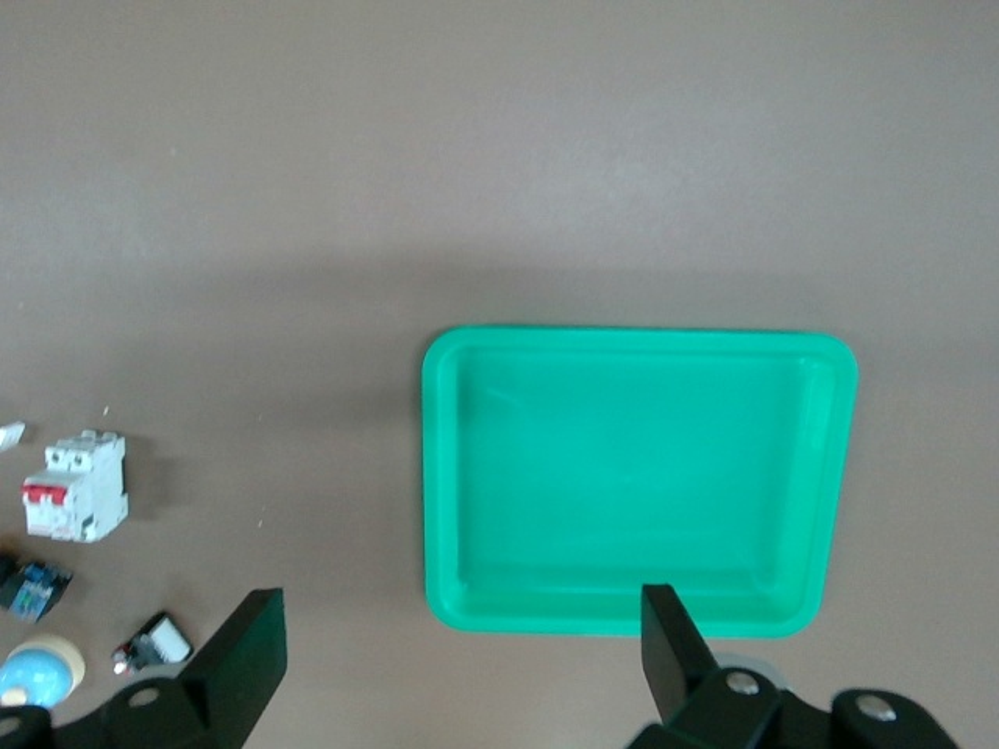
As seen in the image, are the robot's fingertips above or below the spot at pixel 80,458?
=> below
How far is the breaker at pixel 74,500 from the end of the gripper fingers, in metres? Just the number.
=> 0.426
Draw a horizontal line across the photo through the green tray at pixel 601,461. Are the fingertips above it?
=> no
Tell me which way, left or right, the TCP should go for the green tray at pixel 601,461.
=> right
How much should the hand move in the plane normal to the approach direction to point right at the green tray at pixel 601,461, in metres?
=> 0.096 to the right, 0.050 down
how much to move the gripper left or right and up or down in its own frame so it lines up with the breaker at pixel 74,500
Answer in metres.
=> 0.310 to the left, 0.066 down
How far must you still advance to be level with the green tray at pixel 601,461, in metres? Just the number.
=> 0.335
